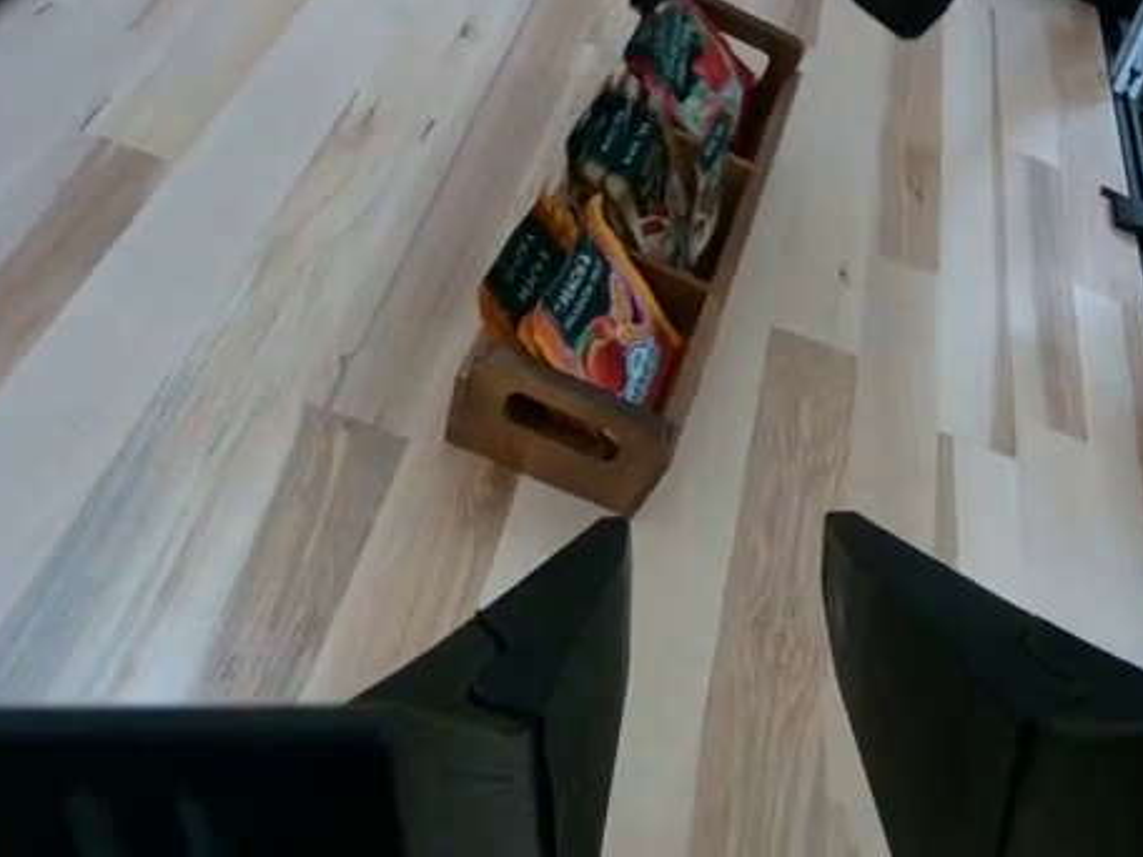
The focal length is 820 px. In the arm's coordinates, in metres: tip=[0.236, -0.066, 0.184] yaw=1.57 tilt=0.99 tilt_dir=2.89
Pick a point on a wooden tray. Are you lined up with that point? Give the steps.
Wooden tray: pixel (542, 419)
Spot straight below the gripper: (487, 788)
Gap right in the picture ≈ -0.001 m
Gap up in the picture ≈ 0.113 m
Picture right, in the arm's axes = (cos(yaw), sin(yaw)) = (cos(1.57), sin(1.57)) = (0.001, 1.000)
Picture up, in the arm's axes = (-sin(yaw), cos(yaw)) = (-1.000, 0.001)
Move = gap right · picture right + gap up · picture up = -0.001 · (0.001, 1.000) + 0.113 · (-1.000, 0.001) = (-0.113, -0.001) m
Goal = tip + move = (0.236, -0.066) + (-0.113, -0.001) = (0.123, -0.067) m
Distance to move = √((-0.113)² + (-0.001)²) = 0.113 m
Lined up (within 0.02 m)? 0.113 ≥ 0.02, so no
